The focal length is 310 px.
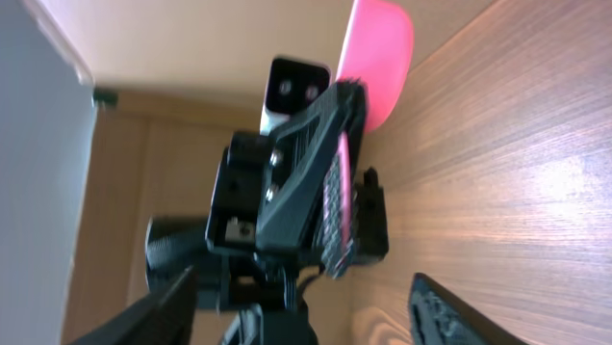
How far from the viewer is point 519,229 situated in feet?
1.382

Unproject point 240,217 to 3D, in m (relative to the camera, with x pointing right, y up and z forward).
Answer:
(-0.036, -0.025, 0.173)

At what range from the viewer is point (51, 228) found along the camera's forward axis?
2.477ft

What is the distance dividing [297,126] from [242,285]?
0.499 feet

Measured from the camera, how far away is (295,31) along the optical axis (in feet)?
1.925

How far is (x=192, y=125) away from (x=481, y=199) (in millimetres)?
725

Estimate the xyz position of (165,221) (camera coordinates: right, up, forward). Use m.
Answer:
(-0.102, -0.035, 0.227)

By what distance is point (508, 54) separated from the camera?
0.467 meters

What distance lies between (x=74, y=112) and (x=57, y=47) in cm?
16.1

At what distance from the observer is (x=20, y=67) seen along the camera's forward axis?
640 millimetres

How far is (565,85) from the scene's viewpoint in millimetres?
383

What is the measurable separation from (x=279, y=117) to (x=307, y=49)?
0.492 metres

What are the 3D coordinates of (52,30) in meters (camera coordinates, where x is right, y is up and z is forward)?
(-0.524, 0.293, 0.634)

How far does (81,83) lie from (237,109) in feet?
1.319

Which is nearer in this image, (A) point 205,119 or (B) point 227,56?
(B) point 227,56

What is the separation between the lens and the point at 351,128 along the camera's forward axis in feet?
0.363

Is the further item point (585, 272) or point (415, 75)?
point (415, 75)

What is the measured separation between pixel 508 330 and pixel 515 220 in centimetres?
14.8

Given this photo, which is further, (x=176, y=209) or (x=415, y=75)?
(x=176, y=209)

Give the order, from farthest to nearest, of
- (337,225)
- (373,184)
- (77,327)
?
(77,327), (373,184), (337,225)

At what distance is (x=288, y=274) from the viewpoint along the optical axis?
0.217 meters

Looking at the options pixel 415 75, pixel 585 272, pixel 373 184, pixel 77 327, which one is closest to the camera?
pixel 373 184

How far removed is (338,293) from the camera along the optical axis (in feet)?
2.918
